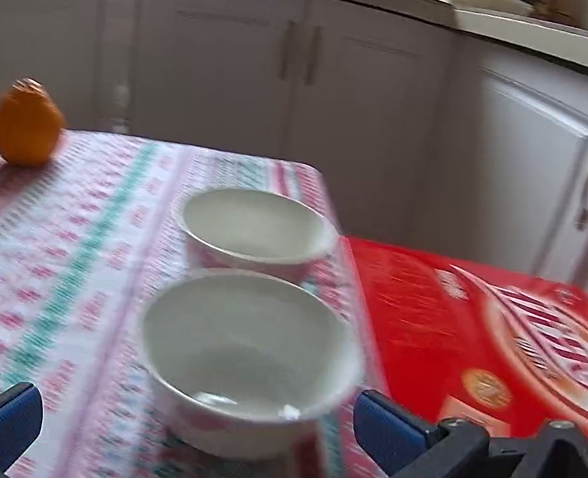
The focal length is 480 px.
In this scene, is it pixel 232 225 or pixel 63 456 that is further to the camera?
pixel 232 225

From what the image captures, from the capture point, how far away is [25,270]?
0.308 m

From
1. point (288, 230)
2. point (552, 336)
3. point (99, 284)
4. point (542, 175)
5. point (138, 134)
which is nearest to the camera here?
point (99, 284)

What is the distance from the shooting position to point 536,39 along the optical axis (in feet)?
2.315

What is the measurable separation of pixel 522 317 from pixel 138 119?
95.6cm

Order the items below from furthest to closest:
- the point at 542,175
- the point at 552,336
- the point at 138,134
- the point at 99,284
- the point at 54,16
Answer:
1. the point at 138,134
2. the point at 54,16
3. the point at 542,175
4. the point at 552,336
5. the point at 99,284

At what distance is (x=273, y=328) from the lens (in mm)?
264

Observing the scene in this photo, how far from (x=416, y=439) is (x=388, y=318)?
27.8 centimetres

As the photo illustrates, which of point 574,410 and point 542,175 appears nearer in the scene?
point 574,410

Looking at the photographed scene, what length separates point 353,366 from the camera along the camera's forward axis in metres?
0.220

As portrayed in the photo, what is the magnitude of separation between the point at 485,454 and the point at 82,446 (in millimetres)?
188

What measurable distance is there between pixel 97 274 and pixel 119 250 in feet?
0.127

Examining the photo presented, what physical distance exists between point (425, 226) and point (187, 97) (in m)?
0.659

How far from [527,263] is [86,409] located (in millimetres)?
753

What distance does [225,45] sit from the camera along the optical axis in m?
1.038

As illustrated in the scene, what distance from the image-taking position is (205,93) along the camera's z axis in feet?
3.569

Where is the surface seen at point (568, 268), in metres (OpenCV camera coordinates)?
(0.426, 0.035, 0.657)

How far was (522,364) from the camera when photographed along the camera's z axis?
36.1 centimetres

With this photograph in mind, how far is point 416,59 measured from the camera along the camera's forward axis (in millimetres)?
1094

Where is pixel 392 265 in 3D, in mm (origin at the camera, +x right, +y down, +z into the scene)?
(93, 23, 452)

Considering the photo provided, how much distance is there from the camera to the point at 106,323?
0.281 metres

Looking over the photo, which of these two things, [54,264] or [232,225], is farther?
[232,225]

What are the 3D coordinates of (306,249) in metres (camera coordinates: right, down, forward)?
(0.009, 0.007, 0.348)
